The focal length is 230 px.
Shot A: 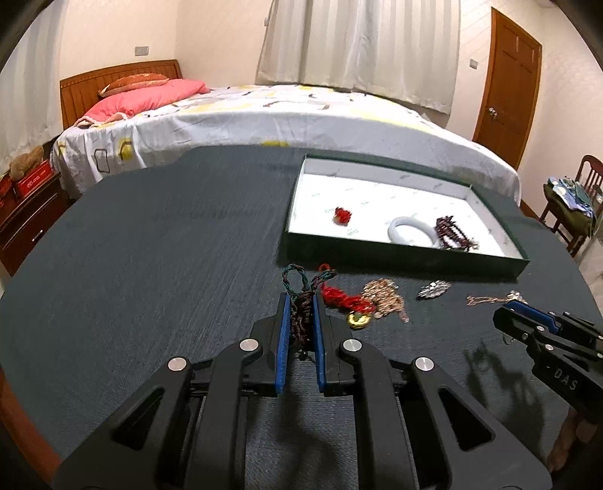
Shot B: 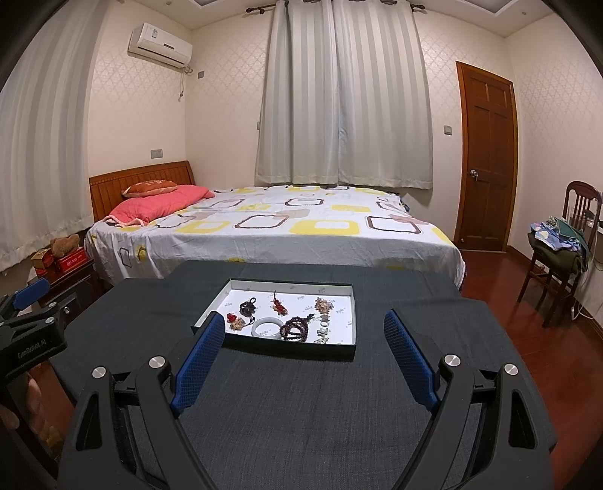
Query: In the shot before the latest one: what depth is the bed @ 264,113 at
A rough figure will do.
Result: Roughly 22 in
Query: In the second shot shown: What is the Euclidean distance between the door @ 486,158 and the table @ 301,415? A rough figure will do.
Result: Roughly 103 in
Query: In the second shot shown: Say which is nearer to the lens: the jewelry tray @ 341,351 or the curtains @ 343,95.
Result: The jewelry tray
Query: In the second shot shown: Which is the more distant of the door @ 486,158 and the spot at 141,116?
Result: The door @ 486,158
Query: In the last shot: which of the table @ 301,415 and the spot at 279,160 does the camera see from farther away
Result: The spot at 279,160
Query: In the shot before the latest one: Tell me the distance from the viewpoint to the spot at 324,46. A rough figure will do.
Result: Roughly 52 in
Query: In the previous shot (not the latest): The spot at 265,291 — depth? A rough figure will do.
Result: Roughly 8 in
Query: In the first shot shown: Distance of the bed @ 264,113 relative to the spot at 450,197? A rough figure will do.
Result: Roughly 20 in
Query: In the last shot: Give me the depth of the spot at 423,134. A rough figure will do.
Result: Roughly 67 in
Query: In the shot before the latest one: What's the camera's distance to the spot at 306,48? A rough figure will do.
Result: Roughly 53 in
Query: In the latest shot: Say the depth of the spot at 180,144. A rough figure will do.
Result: Roughly 82 in
